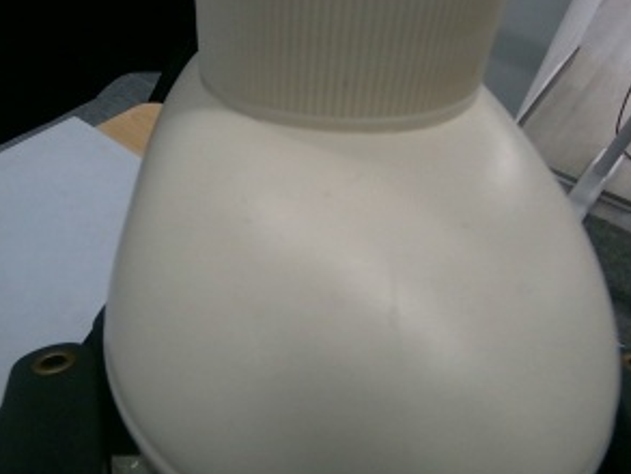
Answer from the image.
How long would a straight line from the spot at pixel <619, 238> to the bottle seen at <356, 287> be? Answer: My estimate is 1.50m.
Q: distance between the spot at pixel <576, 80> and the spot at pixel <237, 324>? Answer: The distance is about 2.16m.
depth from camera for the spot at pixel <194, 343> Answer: I'd say 0.06m.
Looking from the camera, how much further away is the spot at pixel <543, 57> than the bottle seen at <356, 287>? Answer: The spot at pixel <543, 57> is farther by 1.30m.
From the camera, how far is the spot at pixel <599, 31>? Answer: It's about 2.21m away.
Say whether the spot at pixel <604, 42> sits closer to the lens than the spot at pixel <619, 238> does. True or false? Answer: False
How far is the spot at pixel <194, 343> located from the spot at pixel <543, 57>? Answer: My estimate is 1.53m.
